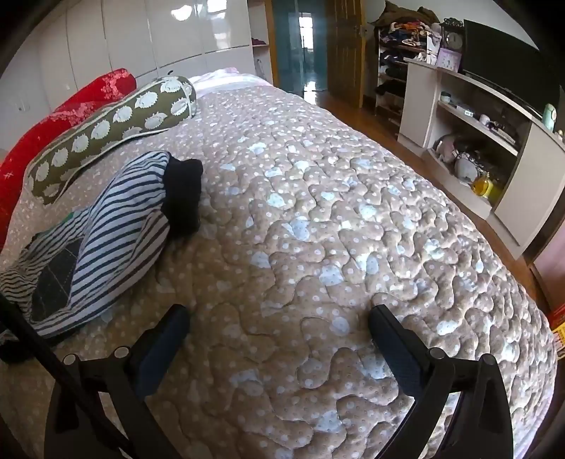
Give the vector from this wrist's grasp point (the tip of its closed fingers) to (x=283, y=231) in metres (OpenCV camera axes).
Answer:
(0.002, -0.044, 0.006)

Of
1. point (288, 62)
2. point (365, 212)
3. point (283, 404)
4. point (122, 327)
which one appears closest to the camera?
point (283, 404)

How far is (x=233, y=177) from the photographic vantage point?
0.546 ft

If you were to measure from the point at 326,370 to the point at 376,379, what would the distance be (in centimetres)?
2.5

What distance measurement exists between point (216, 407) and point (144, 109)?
408 mm

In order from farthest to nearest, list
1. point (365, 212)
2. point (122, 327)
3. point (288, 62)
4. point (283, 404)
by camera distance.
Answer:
point (288, 62) > point (365, 212) > point (122, 327) > point (283, 404)

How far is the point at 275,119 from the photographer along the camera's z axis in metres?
0.235

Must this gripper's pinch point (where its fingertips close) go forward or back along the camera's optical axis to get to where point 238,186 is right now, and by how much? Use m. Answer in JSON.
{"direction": "forward", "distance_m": 0.031}

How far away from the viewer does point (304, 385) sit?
8.0 centimetres

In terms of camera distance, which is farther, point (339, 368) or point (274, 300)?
point (274, 300)

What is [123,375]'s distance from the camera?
0.048 m

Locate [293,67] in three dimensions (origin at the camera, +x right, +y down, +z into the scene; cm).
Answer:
(20.4, -237.4, 221.7)

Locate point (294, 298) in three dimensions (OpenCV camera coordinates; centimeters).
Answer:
(0.8, 2.8, 10.8)

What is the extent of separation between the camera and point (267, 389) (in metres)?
0.079

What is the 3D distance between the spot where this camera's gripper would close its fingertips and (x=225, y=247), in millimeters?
48

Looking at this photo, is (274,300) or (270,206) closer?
(274,300)

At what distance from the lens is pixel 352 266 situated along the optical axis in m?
0.118

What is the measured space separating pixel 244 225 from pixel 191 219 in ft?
0.115

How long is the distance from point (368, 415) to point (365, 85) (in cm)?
256.3

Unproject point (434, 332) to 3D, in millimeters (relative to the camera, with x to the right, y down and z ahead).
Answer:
(83, 48, 86)

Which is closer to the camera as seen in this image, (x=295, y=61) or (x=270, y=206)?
(x=270, y=206)

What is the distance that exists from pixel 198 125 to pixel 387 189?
291 millimetres

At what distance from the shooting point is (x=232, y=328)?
10.0 cm

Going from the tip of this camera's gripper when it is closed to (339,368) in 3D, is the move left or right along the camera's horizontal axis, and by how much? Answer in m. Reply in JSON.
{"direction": "right", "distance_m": 0.026}

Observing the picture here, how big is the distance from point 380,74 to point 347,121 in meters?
0.634

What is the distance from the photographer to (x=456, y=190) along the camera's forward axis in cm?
88.5

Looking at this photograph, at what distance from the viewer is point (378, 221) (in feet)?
0.446
